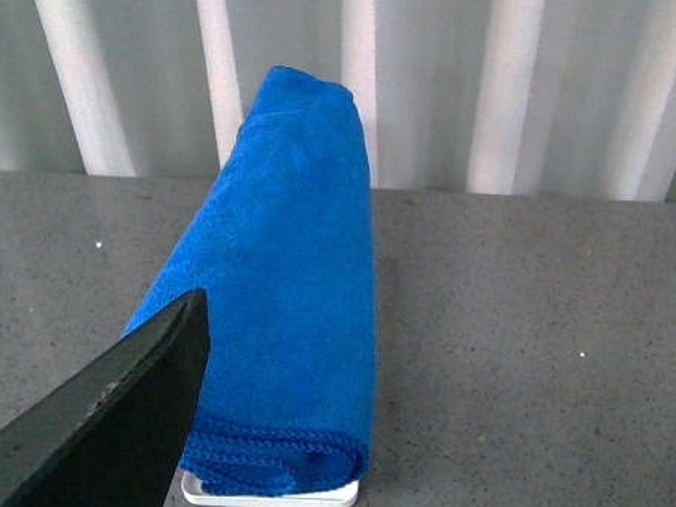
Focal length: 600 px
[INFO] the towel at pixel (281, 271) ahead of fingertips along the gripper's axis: 18.8 centimeters
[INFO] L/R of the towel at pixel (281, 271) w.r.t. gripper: left
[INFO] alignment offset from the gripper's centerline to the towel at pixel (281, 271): left by 7.0 centimeters and down by 13.6 centimeters
